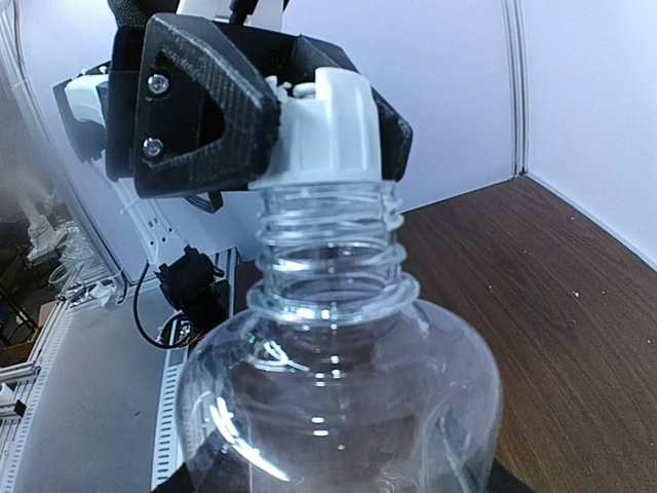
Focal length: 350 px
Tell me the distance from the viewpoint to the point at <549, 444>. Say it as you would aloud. Two hundred eighty-eight millimetres
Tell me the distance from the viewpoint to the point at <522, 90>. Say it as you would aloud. Six hundred sixty-eight millimetres
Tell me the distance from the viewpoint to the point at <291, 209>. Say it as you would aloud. Sixty-seven millimetres
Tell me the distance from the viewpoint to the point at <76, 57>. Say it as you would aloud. Four hundred fifty-four millimetres
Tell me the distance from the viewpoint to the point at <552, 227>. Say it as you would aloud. Five hundred seventy-one millimetres
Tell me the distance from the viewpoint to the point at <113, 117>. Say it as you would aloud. One hundred thirteen millimetres
